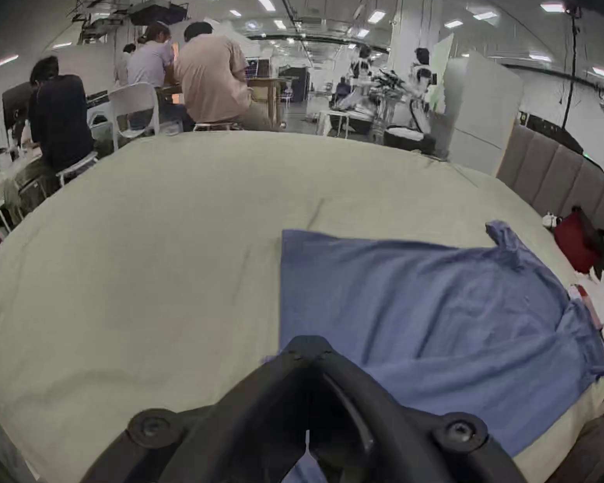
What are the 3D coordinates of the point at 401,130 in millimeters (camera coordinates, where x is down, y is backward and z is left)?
(-1483, -2519, -1307)

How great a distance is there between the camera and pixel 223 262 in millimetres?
286

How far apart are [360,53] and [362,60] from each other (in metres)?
0.173

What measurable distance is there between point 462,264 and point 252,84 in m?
1.855

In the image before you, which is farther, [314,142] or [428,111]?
[428,111]

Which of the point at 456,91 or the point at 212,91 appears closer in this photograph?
the point at 212,91

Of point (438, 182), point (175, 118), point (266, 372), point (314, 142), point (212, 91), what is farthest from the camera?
point (175, 118)

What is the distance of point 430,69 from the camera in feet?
6.138

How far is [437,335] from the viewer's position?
21.8 cm

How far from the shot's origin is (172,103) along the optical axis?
124.2 cm

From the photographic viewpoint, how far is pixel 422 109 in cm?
230.1

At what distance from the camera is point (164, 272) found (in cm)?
26.1

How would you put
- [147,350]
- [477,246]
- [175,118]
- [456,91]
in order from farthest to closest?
[456,91] → [175,118] → [477,246] → [147,350]

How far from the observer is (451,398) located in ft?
0.513

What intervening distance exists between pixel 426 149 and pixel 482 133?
95.9 cm

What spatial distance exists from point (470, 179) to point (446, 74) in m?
3.228

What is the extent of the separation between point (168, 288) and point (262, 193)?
26.6 cm

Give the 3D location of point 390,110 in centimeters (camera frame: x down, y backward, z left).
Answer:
(-225.3, -316.6, -149.8)

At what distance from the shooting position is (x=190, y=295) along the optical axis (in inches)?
9.40

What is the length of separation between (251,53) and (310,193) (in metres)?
7.390

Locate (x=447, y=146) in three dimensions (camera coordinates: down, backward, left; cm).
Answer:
(-136.3, -250.4, -205.0)

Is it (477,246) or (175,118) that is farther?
(175,118)

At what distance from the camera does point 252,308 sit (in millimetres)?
236
